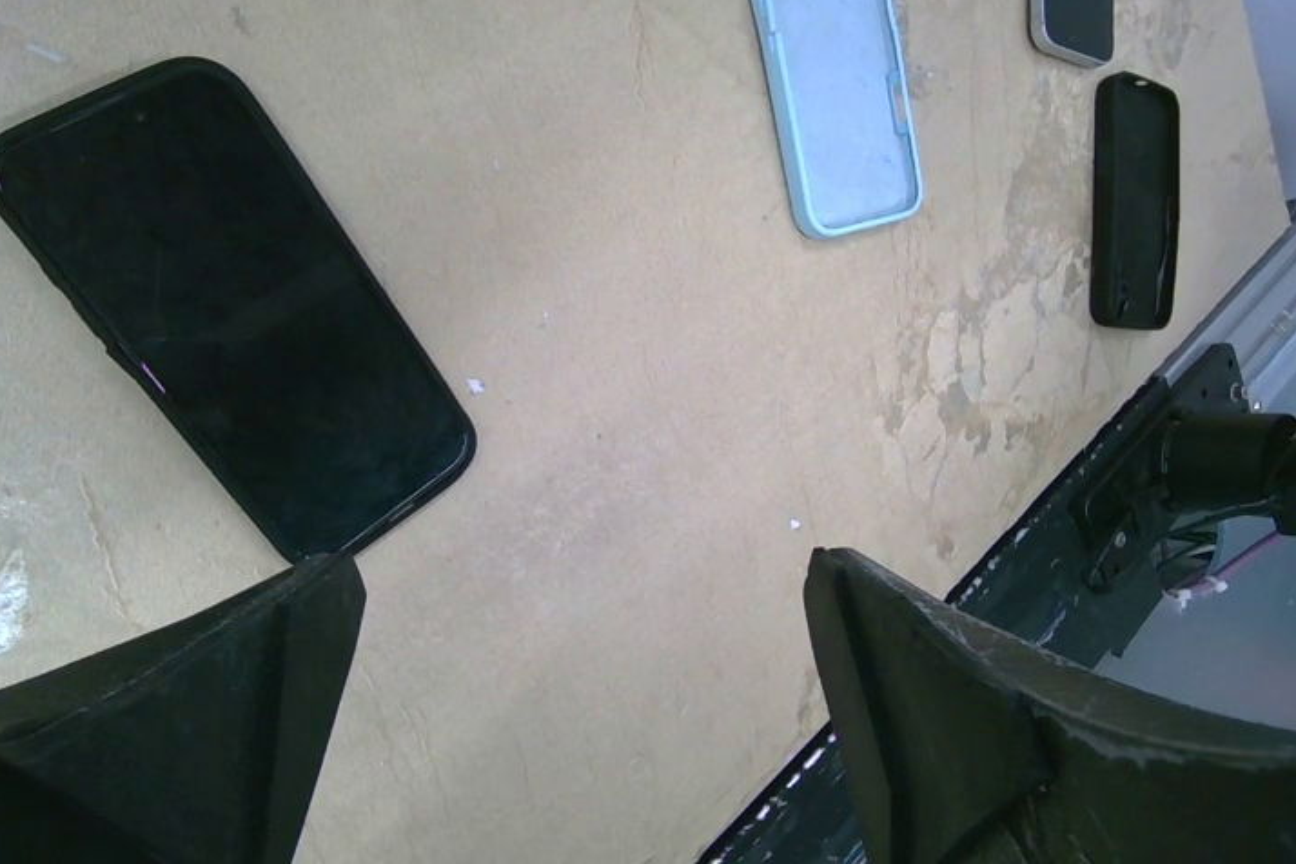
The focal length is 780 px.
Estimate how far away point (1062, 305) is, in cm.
45.6
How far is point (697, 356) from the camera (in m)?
0.33
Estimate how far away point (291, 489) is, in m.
0.24
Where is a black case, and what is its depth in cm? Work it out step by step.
Pixel: (1137, 196)
Opposite edges: (1132, 327), (1139, 77)
Size in the image = sqrt((1139 - 1132)**2 + (327 - 77)**2) = 250 px
Actual size ~ 15.2 cm
Distance from the camera = focal length * actual size / size in the image = 780 * 15.2 / 250 = 47.4 cm
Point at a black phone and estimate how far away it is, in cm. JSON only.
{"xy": [227, 302], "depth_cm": 23.3}
